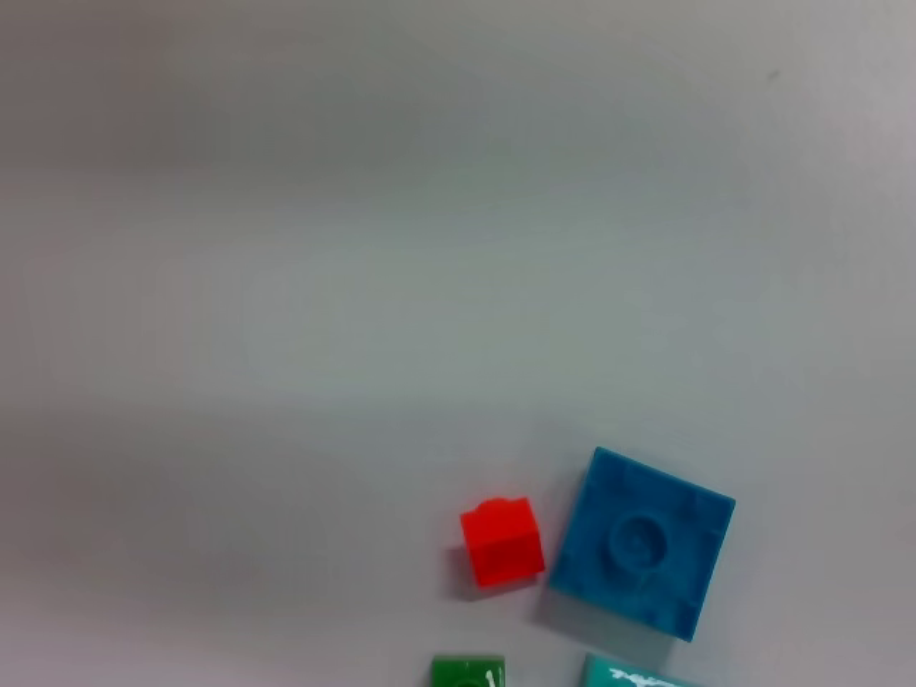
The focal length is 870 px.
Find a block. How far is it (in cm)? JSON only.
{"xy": [644, 537], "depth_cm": 18.8}
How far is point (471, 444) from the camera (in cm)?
20.2
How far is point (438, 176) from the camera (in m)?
0.218
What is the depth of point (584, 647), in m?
0.191
